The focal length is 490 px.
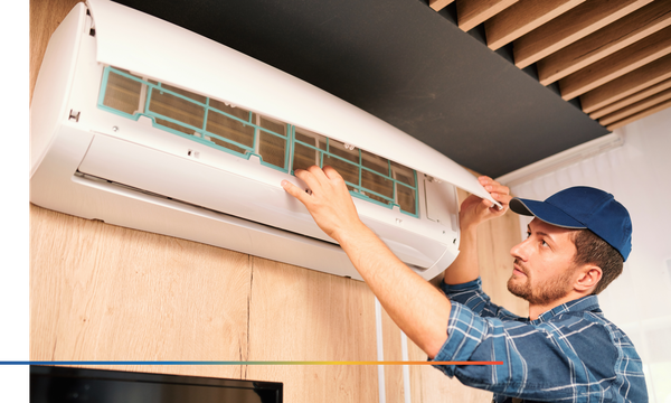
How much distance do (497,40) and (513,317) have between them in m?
0.81

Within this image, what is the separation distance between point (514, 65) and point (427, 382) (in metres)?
1.05

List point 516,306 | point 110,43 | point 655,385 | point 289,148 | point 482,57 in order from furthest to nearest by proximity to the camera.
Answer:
1. point 516,306
2. point 655,385
3. point 482,57
4. point 289,148
5. point 110,43

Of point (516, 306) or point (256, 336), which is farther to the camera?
point (516, 306)

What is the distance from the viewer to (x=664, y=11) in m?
1.34

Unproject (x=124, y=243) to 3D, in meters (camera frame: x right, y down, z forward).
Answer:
(-0.48, 0.09, 1.11)

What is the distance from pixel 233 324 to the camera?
4.03 feet

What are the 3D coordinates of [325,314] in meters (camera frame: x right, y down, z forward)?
(-0.03, 0.33, 1.45)

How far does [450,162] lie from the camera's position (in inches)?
54.1

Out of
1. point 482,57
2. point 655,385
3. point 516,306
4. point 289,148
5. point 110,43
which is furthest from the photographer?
point 516,306

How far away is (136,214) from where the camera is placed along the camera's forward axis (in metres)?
1.07

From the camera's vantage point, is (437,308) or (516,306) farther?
(516,306)

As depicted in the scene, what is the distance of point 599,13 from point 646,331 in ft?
3.65

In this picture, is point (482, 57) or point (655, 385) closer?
point (482, 57)

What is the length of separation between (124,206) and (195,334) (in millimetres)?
342

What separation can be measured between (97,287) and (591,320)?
1.04 metres

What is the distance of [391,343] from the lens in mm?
1592

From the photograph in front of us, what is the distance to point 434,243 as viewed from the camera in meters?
1.45

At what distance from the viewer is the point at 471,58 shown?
1414mm

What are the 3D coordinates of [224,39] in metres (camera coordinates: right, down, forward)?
(-0.30, -0.43, 1.31)

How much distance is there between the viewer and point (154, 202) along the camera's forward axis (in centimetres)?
105

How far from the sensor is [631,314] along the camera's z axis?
1.78 meters

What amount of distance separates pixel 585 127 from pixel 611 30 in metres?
0.46
